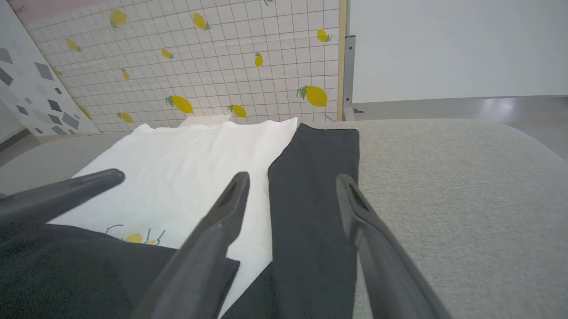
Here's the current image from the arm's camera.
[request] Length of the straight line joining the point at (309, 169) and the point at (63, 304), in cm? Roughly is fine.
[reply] Around 27cm, point to point.
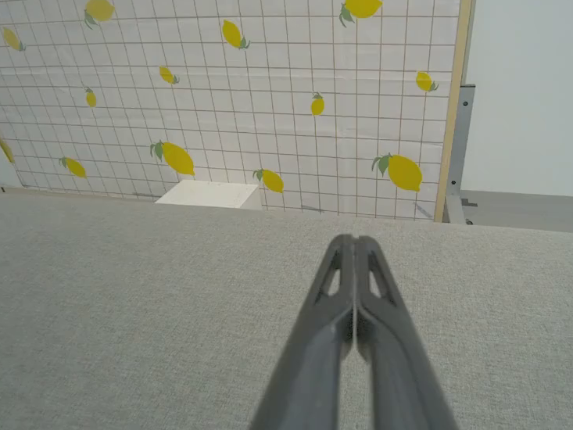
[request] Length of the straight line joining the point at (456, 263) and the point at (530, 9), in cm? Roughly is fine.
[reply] Around 78cm, point to point.
